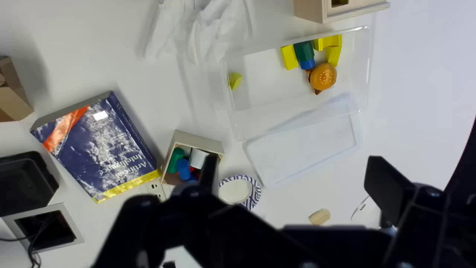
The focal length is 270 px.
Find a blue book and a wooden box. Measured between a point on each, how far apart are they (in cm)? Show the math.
Blue book: at (86, 133), depth: about 61.6 cm
Wooden box: at (322, 11), depth: about 50.8 cm
Difference across the image: about 54.9 cm
Depth difference = 61.6 - 50.8 = 10.8 cm
Straight-line distance = sqrt(difference across the image^2 + depth difference^2) = sqrt(54.9^2 + 10.8^2) = 56.0 cm
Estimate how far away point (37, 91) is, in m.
0.593
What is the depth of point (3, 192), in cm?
60.7
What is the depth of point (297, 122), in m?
0.775
